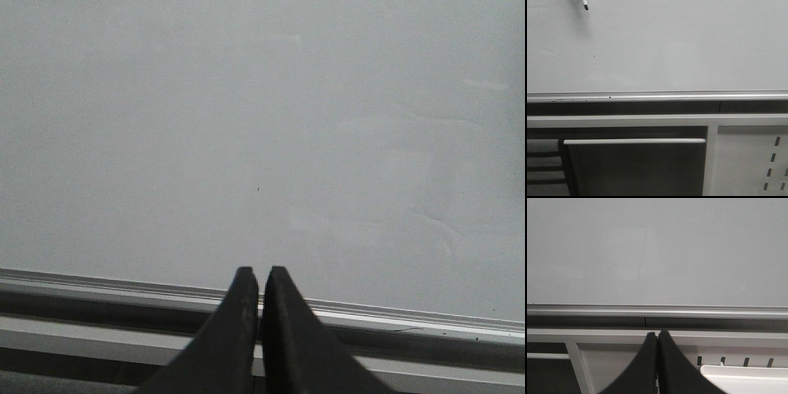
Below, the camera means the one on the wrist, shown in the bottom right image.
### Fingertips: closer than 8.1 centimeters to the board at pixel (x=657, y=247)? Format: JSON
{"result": false}

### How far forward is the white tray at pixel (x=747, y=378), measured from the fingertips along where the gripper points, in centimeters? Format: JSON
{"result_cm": 17.7}

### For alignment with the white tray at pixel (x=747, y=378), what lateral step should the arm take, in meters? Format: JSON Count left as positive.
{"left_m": -0.156}

